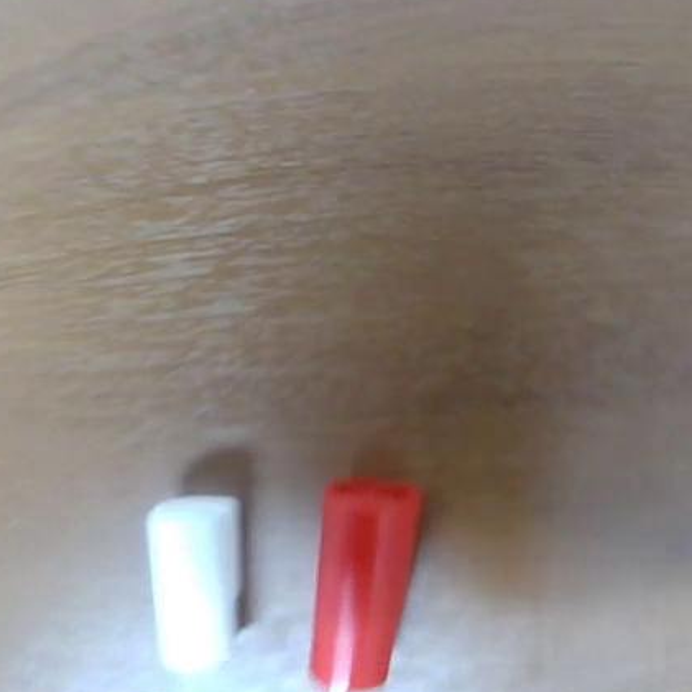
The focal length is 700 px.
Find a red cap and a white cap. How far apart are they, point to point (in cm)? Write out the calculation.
Red cap: pixel (365, 604), depth ≈ 11.8 cm
White cap: pixel (194, 582), depth ≈ 12.7 cm
Difference across the image ≈ 3.1 cm
Depth difference = 12.7 - 11.8 = 0.9 cm
Straight-line distance = √(difference across the image² + depth difference²) = √(3.1² + 0.9²) = 3.2 cm
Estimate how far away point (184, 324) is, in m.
0.14
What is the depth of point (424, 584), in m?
0.13
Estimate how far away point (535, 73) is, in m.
0.12
